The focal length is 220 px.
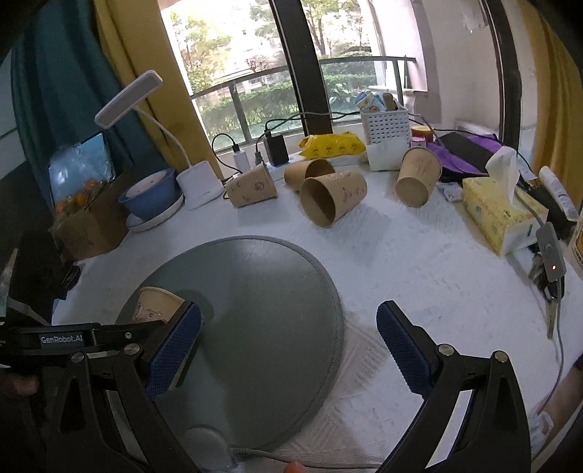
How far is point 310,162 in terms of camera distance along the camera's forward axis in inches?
13.37

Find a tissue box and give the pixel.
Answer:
(499,215)

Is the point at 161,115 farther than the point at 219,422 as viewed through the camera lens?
Yes

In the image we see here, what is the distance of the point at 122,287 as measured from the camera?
1.004 feet

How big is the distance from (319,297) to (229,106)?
1.97m

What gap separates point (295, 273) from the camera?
0.26 meters

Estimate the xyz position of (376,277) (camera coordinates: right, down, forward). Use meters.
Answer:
(0.093, 0.043, 0.222)

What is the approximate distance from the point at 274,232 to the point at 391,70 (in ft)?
7.14

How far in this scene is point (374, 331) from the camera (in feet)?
0.58

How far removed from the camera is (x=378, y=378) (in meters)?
0.14

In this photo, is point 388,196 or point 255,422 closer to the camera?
point 255,422

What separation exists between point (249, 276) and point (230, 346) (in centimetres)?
9.4

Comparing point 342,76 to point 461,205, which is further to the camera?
point 342,76

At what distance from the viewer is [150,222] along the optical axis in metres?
0.44

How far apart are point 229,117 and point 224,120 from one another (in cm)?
5.3

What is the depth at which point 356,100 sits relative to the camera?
1.375ft

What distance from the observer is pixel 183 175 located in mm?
482

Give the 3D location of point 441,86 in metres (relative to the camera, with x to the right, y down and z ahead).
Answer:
(1.415, -1.395, 1.348)
